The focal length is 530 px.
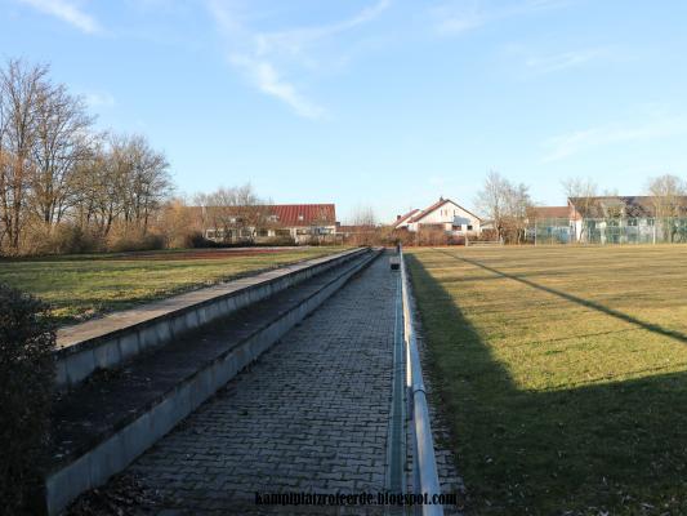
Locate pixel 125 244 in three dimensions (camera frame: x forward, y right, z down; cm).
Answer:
(4053, -1662, -103)

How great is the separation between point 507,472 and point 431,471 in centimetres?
175

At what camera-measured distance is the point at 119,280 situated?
12227 millimetres

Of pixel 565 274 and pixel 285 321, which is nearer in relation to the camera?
pixel 285 321

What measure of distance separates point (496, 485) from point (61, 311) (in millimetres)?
5792

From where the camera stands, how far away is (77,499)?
315 cm

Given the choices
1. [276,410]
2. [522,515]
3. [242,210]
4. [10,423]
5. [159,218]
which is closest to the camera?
[10,423]

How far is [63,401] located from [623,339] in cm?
756

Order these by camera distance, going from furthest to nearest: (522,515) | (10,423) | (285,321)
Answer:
1. (285,321)
2. (522,515)
3. (10,423)

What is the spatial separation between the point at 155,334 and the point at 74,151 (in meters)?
35.3

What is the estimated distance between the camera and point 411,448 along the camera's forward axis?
14.3ft

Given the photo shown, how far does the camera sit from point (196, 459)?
4.16m

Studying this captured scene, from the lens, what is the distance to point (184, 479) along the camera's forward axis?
3807mm

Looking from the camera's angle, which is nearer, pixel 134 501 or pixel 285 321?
pixel 134 501

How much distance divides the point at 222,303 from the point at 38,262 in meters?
18.3

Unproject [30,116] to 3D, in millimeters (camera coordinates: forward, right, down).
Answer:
(34046, -19999, -9014)

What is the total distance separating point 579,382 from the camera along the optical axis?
583 centimetres

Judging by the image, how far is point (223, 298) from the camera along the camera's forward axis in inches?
349

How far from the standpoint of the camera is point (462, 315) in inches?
454

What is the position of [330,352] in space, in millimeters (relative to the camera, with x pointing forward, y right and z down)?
(8249, -200, 1488)

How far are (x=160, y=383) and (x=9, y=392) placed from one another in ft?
7.75

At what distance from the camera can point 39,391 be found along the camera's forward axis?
2695 millimetres

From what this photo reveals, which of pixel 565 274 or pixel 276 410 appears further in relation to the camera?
pixel 565 274
